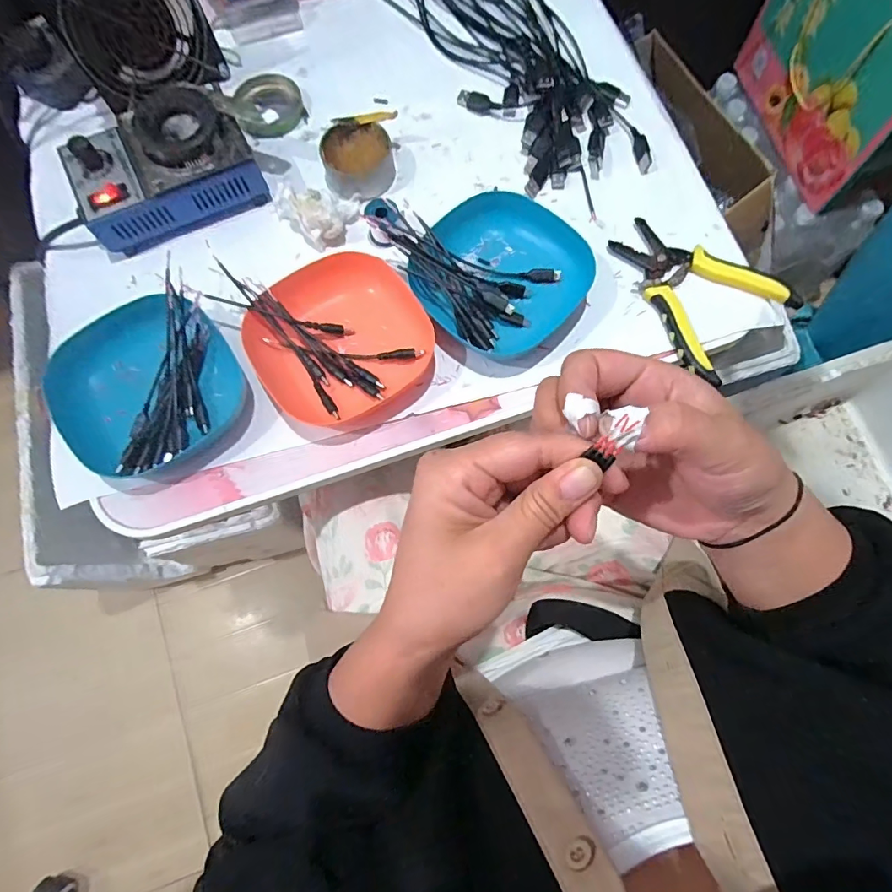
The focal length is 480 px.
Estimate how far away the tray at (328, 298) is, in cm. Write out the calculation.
Edge pixels: (265, 392), (416, 297)
Actual size ≈ 14.8 cm
Apparent size = √((416 − 265)² + (392 − 297)²) = 178 px
Distance = focal length × actual size / apparent size = 480 × 14.8 / 178 = 39.9 cm
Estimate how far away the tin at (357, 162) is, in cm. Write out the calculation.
Edge pixels: (357, 123), (357, 200)
Actual size ≈ 7.2 cm
Apparent size = 200 − 123 = 77 px
Distance = focal length × actual size / apparent size = 480 × 7.2 / 77 = 44.9 cm
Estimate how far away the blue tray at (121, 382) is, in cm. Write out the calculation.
Edge pixels: (66, 443), (224, 337)
Actual size ≈ 15.4 cm
Apparent size = √((224 − 66)² + (443 − 337)²) = 190 px
Distance = focal length × actual size / apparent size = 480 × 15.4 / 190 = 38.9 cm
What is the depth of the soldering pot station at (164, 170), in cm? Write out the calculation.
Edge pixels: (74, 199), (243, 134)
Actual size ≈ 16.0 cm
Apparent size = √((243 − 74)² + (199 − 134)²) = 181 px
Distance = focal length × actual size / apparent size = 480 × 16.0 / 181 = 42.4 cm
